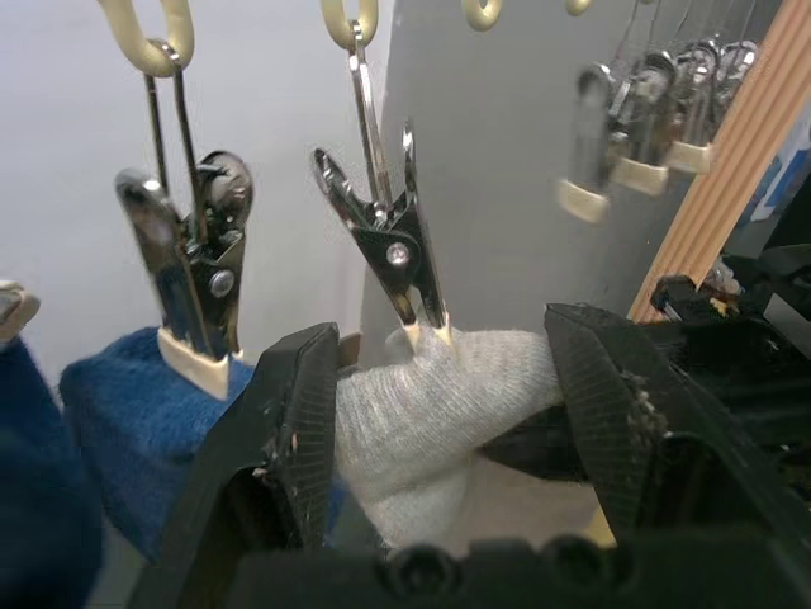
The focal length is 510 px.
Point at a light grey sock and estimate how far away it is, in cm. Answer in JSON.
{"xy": [412, 418], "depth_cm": 10.2}
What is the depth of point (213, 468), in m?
0.064
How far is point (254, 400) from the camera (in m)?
0.075
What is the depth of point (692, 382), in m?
0.073
